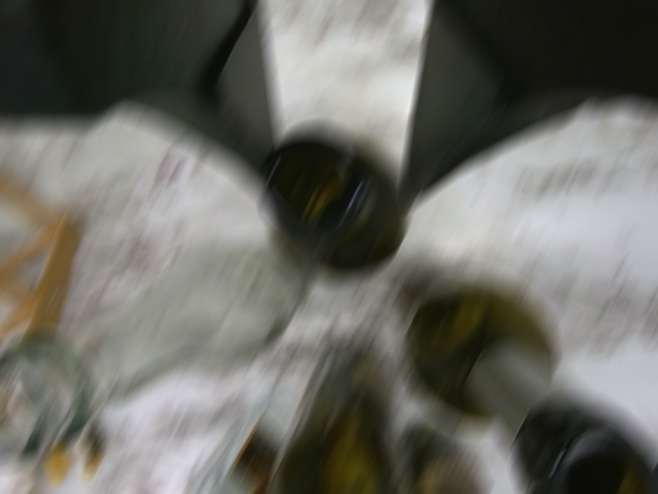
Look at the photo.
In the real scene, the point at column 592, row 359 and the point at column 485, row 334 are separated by 26.9 cm, point to point.
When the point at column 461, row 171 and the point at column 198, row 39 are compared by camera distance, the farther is the point at column 461, row 171.
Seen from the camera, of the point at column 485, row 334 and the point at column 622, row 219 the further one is the point at column 622, row 219.
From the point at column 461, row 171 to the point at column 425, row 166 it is 28.6 cm.
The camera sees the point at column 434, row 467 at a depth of 30.4 cm.
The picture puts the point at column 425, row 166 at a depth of 11.6 cm.
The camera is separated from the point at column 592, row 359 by 36.9 cm.
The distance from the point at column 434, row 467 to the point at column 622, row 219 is 27.6 cm.
